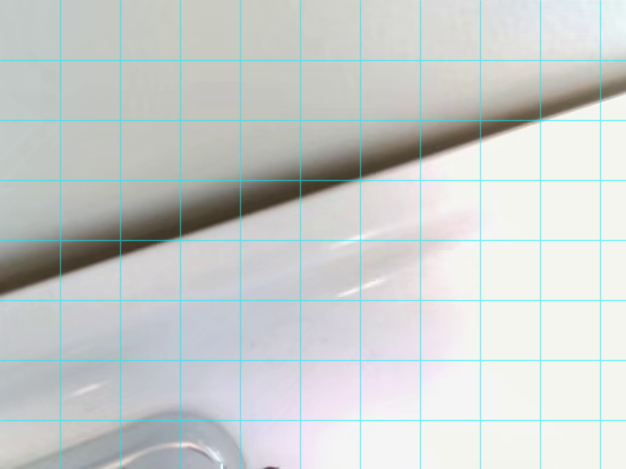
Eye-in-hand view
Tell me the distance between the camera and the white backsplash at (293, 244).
The camera is 32.9 centimeters from the white backsplash at (293, 244).

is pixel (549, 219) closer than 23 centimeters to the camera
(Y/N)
N.

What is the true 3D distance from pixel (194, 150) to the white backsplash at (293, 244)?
Roughly 7.4 centimeters.

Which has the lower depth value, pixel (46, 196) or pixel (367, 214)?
Pixel (46, 196) is closer to the camera.

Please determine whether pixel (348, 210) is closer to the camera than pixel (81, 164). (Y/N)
N.

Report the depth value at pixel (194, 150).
Roughly 30.6 centimeters from the viewpoint.

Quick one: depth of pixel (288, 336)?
That's 32.3 centimeters.

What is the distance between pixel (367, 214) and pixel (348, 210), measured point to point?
I'd say 1.1 centimeters.

